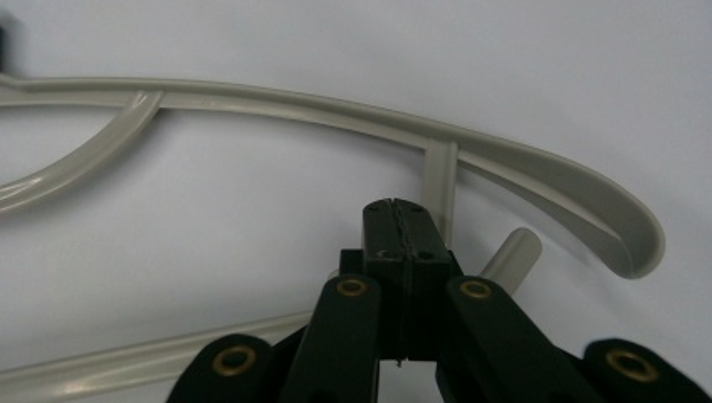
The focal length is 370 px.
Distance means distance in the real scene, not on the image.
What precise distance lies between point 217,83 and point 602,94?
0.494ft

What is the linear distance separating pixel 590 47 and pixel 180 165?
0.171 meters

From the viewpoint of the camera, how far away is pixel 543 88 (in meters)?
0.150

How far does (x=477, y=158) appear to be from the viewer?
0.383 ft

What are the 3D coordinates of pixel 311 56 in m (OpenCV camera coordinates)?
(-0.018, -0.059, 0.149)

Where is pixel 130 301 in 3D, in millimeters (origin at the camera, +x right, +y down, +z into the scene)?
(-63, 28, 102)

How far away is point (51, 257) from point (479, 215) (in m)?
0.132

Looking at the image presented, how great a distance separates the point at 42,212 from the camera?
0.356 ft

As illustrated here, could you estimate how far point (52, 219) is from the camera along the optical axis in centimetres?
10.8

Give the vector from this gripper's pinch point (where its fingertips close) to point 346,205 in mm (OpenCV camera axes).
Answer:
(-12, -5, 7)

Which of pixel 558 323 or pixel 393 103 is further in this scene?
pixel 393 103

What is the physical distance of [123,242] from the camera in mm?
108

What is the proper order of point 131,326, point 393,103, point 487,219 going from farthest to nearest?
point 393,103 > point 487,219 > point 131,326

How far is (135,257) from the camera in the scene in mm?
107

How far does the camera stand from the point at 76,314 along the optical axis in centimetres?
10.0

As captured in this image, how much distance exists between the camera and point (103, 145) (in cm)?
11.1

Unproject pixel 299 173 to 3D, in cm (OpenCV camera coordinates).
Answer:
(-1.9, -0.9, 12.2)

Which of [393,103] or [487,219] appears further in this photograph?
[393,103]

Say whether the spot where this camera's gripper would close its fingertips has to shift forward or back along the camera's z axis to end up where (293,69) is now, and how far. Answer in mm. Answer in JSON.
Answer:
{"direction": "forward", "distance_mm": 35}

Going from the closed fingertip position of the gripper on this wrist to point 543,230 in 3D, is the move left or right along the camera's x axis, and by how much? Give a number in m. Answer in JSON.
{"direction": "right", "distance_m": 0.056}

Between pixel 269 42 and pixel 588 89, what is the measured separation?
0.134 metres

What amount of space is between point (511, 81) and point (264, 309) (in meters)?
0.130

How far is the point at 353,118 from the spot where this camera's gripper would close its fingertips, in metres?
0.035

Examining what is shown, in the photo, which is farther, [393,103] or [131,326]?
[393,103]

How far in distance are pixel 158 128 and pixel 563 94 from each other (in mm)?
156

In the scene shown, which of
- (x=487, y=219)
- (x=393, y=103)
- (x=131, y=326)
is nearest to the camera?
(x=131, y=326)

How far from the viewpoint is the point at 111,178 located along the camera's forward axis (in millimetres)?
114
